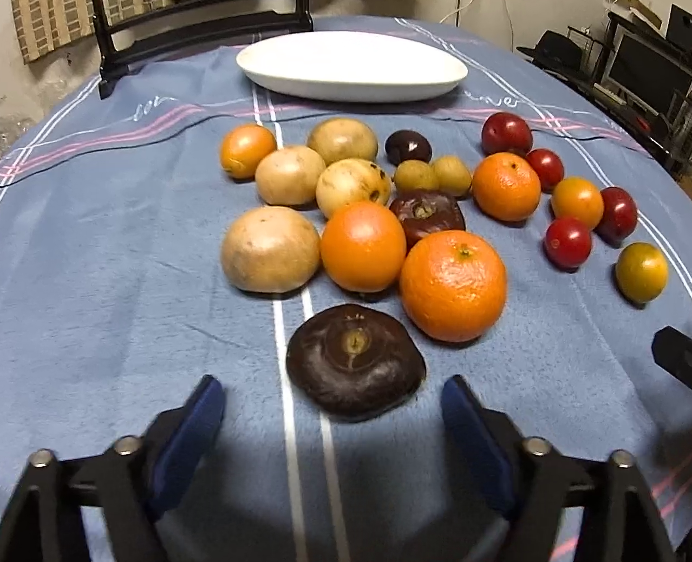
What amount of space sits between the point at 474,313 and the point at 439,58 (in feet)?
1.24

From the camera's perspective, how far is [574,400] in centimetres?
11.7

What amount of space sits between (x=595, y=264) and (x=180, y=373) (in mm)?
242

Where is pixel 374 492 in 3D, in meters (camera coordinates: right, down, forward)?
(0.011, 0.072, 0.097)

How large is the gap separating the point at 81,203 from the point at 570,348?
324 mm

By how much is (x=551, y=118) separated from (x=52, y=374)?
1.599 feet

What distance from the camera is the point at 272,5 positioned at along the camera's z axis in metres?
0.82

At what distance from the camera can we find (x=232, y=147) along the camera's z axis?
7.29 inches

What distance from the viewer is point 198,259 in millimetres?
159

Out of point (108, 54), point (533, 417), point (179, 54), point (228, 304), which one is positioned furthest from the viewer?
point (179, 54)

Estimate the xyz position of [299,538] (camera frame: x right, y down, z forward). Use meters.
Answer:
(-0.014, 0.085, 0.085)

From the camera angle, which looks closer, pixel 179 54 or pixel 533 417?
pixel 533 417

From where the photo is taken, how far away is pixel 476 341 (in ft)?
0.45

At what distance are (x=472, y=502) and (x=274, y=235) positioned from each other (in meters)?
0.13

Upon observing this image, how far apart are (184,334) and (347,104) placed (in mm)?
238

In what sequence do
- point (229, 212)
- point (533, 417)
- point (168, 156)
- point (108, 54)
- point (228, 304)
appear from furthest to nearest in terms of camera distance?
point (108, 54) > point (168, 156) > point (229, 212) > point (228, 304) > point (533, 417)

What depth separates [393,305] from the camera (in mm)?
149

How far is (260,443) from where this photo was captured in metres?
0.11

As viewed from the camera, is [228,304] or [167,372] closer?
[167,372]

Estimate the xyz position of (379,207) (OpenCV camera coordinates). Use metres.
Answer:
(0.014, -0.032, 0.140)

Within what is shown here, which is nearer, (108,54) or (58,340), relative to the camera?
(58,340)

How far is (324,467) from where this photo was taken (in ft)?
0.34

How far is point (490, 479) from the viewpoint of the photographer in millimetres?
68
